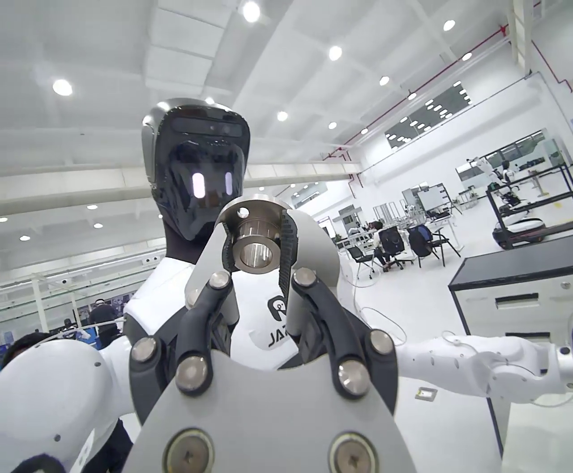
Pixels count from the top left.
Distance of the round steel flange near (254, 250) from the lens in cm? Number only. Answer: 14
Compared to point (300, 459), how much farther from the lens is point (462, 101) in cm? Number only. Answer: 403
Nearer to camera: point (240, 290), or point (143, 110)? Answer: point (240, 290)
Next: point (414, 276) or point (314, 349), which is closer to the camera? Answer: point (314, 349)
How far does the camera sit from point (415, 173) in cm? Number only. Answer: 502
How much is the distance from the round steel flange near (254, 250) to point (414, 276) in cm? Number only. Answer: 391
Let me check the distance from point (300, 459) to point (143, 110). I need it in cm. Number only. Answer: 432
